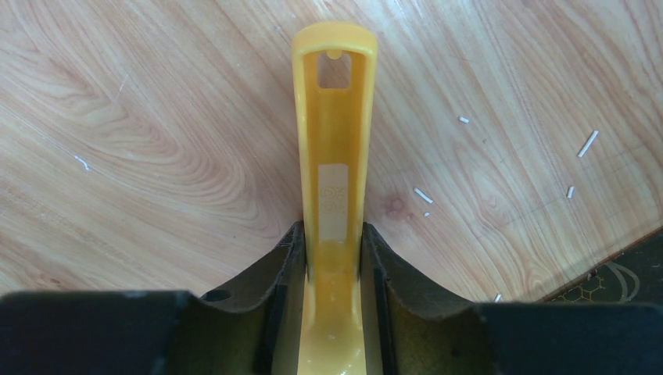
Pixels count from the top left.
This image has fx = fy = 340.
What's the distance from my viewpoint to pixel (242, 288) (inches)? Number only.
3.1

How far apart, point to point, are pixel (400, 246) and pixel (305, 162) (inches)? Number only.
2.9

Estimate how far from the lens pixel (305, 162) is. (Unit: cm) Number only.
11.3

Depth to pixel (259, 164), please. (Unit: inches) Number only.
5.3

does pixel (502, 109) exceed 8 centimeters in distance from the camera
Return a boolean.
True

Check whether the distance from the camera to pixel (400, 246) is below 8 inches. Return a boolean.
True

